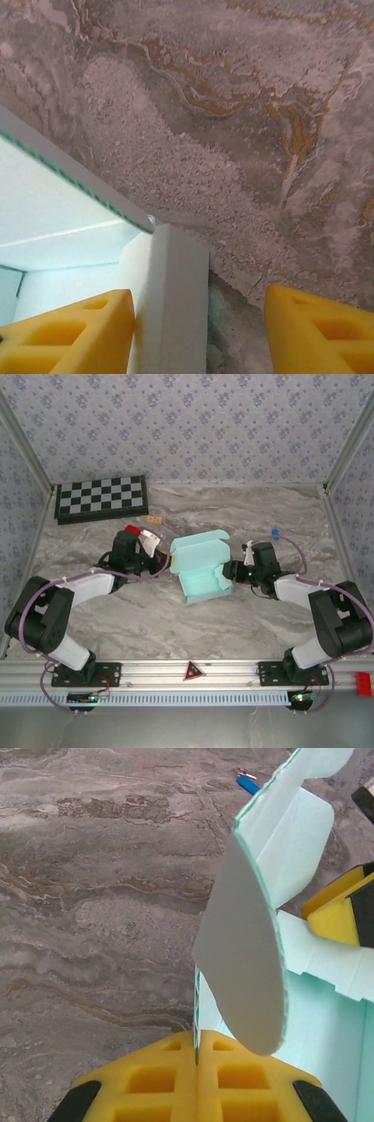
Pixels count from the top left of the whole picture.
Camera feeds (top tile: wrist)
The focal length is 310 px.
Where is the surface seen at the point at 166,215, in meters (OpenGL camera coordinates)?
(-0.010, -0.014, -0.154)

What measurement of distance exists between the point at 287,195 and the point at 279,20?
0.264 ft

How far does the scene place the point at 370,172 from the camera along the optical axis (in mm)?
106

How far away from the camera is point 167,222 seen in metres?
0.153

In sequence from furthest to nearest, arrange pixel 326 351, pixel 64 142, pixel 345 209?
pixel 64 142 → pixel 345 209 → pixel 326 351

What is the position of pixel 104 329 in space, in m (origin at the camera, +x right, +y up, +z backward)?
(-0.019, -0.032, -0.069)

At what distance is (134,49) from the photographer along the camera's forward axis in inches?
7.41

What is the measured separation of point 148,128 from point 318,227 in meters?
0.103

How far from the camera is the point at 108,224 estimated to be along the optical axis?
0.352 feet

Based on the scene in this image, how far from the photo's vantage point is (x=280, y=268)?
4.67 inches

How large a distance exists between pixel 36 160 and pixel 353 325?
0.279 feet

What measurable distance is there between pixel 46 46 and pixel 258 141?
8.29 inches

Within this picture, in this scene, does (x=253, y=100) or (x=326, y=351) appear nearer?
(x=326, y=351)

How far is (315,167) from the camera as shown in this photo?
0.117 meters

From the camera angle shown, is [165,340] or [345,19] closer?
[165,340]

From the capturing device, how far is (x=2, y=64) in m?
0.291

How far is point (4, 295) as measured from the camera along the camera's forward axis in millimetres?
187
